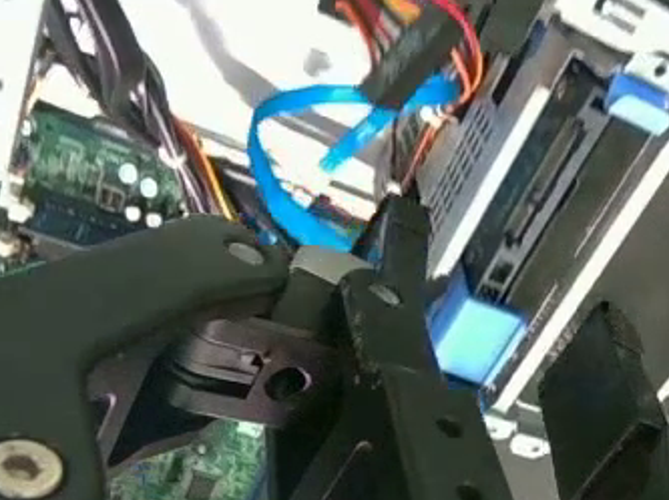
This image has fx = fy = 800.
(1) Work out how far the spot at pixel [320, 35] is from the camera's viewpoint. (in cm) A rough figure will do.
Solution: Approx. 35 cm.
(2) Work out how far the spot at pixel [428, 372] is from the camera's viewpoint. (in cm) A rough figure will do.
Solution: Approx. 10 cm.
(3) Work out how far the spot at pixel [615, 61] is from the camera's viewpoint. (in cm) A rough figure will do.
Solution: Approx. 20 cm.
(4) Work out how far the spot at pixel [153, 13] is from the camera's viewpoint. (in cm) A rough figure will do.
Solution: Approx. 35 cm.
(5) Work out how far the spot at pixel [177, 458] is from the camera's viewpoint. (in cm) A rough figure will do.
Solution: Approx. 45 cm.
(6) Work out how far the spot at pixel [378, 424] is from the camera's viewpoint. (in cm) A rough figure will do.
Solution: Approx. 9 cm.
